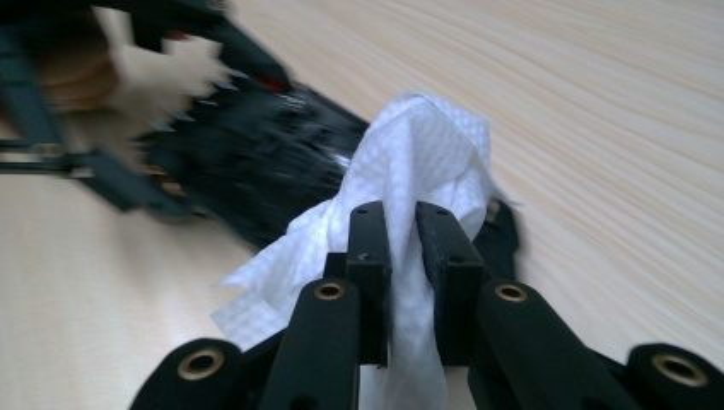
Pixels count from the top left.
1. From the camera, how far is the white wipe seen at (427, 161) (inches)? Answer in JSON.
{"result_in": 3.9}
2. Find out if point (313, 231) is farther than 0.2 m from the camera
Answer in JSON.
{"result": false}
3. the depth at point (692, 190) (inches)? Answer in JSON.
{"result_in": 6.0}
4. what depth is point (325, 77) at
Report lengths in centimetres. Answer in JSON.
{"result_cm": 22.5}
